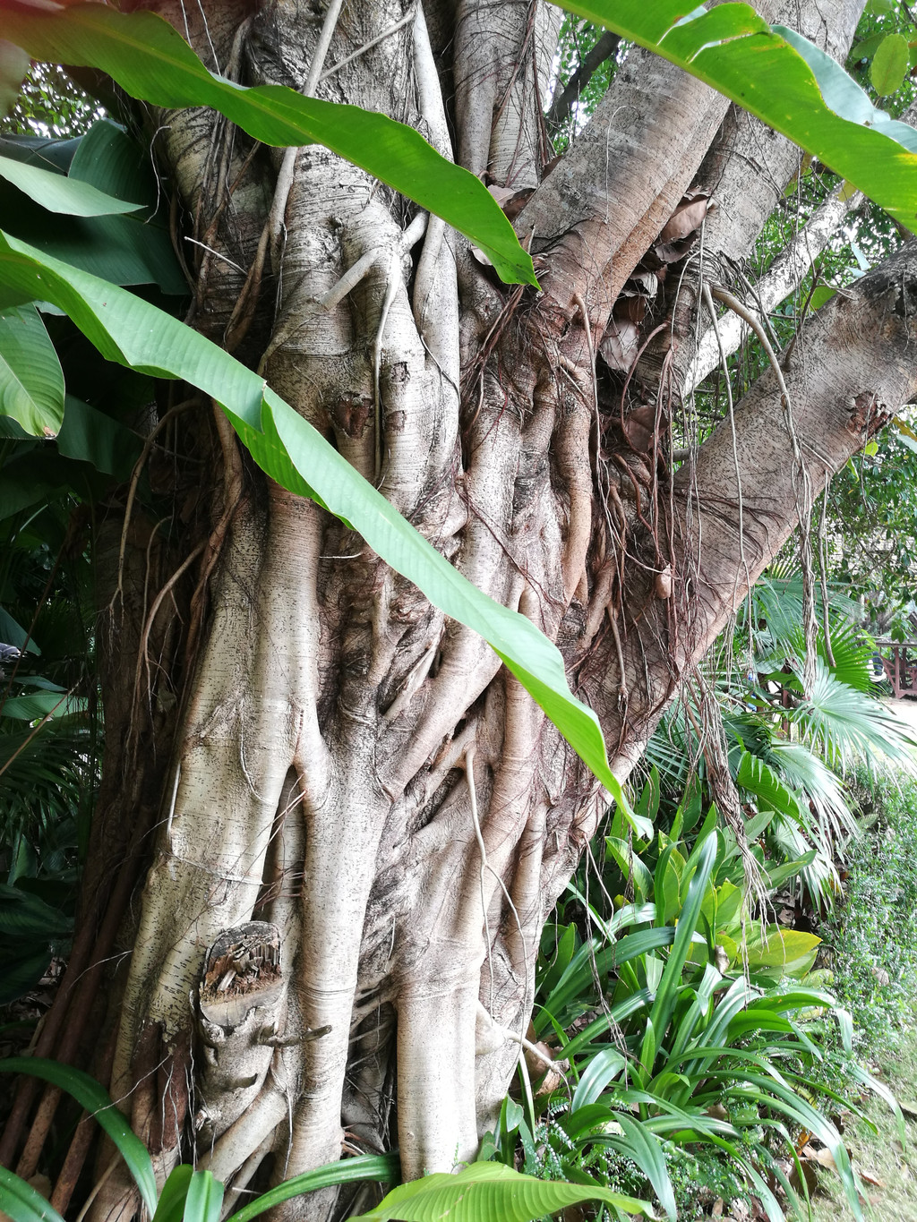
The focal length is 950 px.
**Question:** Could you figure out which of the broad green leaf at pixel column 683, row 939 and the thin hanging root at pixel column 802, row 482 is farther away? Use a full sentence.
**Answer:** Measured from the camera, the farther of the broad green leaf at pixel column 683, row 939 and the thin hanging root at pixel column 802, row 482 is the broad green leaf.

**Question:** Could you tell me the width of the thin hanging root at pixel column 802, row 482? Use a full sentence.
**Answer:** The physical width of the thin hanging root at pixel column 802, row 482 comes out to 0.01m.

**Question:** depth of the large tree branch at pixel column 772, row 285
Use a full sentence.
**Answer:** The large tree branch at pixel column 772, row 285 lies at roughly 1.77m from the camera.

